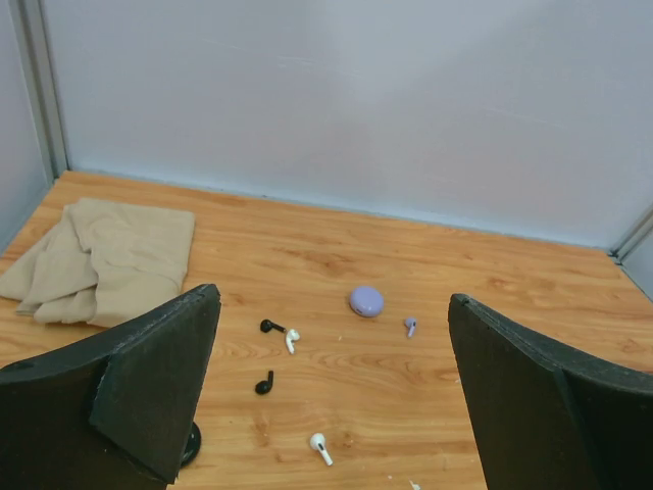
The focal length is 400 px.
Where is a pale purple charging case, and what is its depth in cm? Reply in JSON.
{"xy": [365, 300], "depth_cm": 56.4}
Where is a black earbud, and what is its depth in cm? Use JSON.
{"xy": [263, 387], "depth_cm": 43.8}
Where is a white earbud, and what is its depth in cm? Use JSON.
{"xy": [318, 443], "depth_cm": 40.5}
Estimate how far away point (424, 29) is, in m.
0.59
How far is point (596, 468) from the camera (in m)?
0.07
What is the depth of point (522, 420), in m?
0.09
